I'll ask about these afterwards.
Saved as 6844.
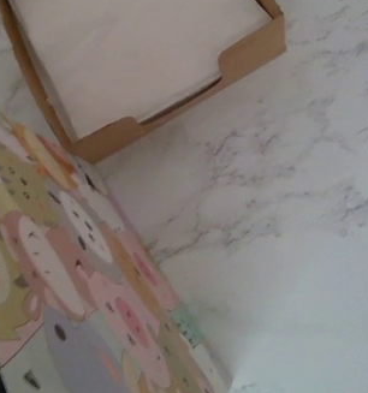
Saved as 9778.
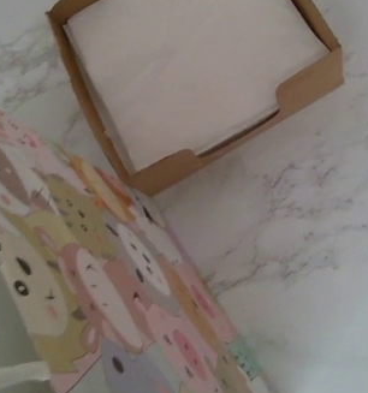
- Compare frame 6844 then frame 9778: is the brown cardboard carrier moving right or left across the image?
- Right.
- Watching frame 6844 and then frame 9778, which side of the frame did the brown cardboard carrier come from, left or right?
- Left.
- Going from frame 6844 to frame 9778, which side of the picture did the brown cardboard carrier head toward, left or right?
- Right.
